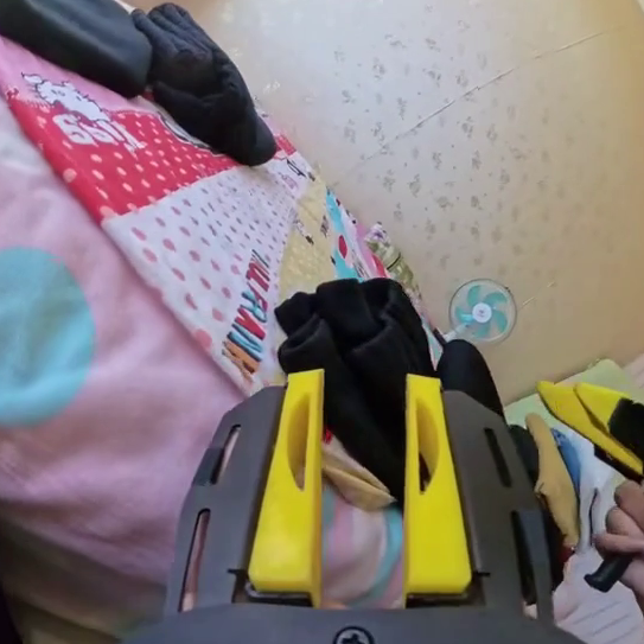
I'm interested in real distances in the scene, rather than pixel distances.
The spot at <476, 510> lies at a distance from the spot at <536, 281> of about 245.0 cm.
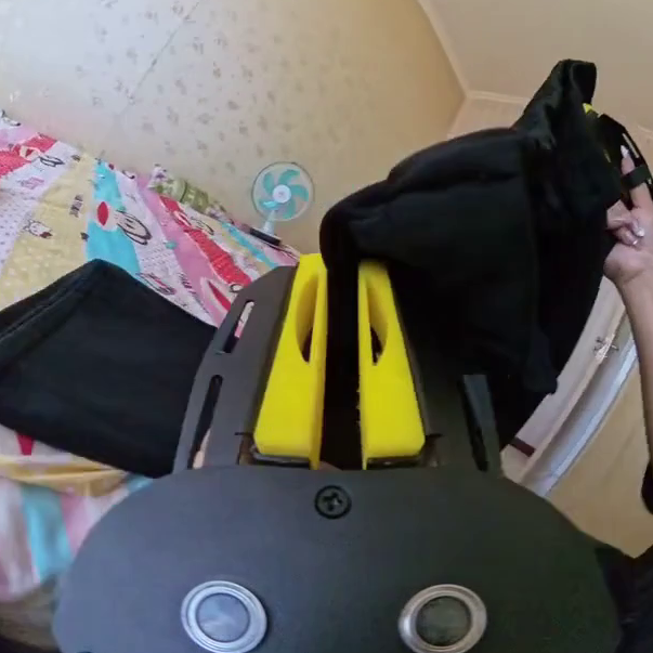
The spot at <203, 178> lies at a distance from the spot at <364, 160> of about 138.9 cm.
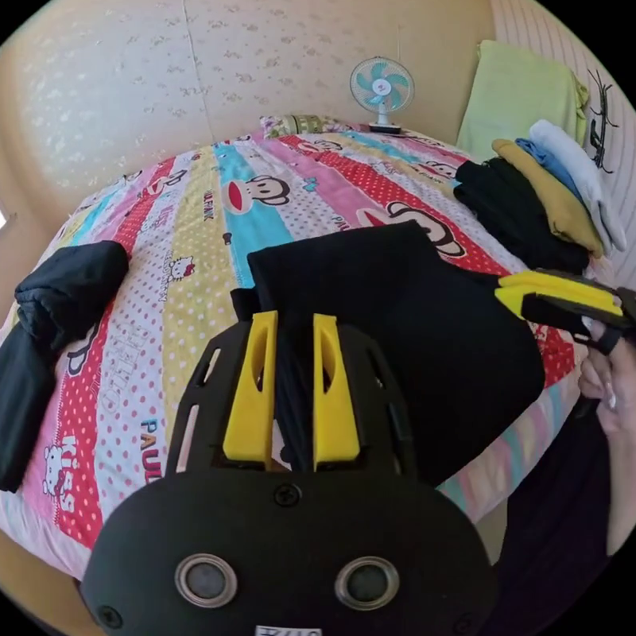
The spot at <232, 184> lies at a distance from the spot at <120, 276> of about 42.6 cm.
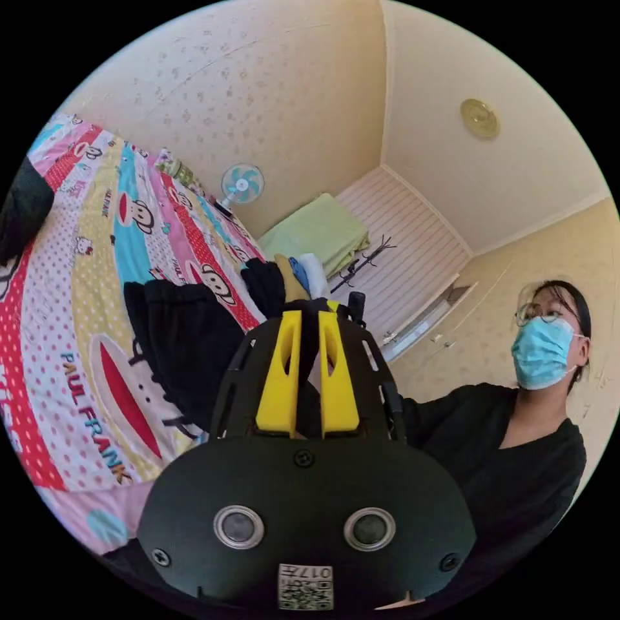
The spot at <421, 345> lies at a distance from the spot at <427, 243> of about 204.8 cm.
